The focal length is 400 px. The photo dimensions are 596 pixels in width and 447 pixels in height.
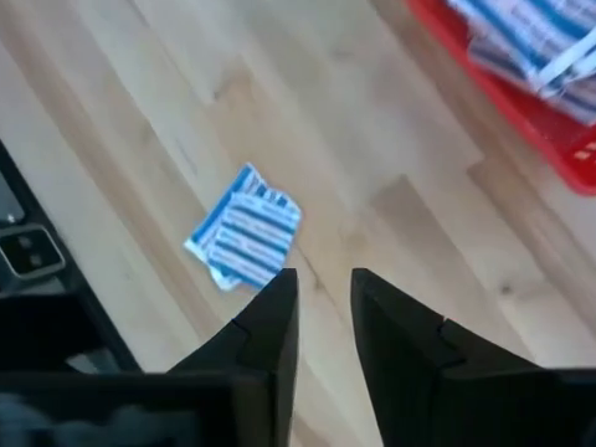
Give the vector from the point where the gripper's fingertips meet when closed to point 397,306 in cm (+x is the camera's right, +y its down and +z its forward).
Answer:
(1.1, -0.1, -2.6)

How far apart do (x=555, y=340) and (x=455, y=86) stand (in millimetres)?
164

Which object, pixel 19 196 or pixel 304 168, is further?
pixel 19 196

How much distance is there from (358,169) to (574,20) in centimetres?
13.5

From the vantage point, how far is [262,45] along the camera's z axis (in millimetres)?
276

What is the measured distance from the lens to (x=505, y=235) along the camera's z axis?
24.2cm

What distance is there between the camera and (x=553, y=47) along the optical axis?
20.7cm

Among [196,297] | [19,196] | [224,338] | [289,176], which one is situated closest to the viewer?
[224,338]

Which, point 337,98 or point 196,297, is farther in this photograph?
point 196,297

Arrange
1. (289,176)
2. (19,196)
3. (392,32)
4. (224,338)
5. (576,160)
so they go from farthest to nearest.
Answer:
(19,196), (289,176), (392,32), (576,160), (224,338)

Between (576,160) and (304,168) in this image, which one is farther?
(304,168)

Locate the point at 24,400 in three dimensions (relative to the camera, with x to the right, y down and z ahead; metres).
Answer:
(-0.023, 0.015, 0.033)

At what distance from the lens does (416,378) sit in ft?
0.225

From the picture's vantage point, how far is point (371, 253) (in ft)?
0.888

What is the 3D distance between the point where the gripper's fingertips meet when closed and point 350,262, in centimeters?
16.9

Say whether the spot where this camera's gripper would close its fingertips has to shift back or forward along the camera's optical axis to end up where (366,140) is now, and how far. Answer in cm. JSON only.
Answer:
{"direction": "forward", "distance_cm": 15.2}

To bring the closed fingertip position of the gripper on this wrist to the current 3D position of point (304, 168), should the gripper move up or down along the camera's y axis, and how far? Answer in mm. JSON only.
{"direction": "up", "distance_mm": 56}

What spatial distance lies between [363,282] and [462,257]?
0.175 meters

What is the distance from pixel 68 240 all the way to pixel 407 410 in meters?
0.363

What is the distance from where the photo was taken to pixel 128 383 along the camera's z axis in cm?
3.5

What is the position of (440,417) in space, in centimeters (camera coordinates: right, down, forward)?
(2.2, 3.0, 6.1)

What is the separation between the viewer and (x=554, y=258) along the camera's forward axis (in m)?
0.235

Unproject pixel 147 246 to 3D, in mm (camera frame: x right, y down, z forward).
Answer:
(-124, 19, 331)

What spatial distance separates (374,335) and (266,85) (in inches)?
8.98

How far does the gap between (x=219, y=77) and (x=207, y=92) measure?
14mm

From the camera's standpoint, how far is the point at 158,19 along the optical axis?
0.301 meters

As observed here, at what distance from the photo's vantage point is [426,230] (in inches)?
10.12
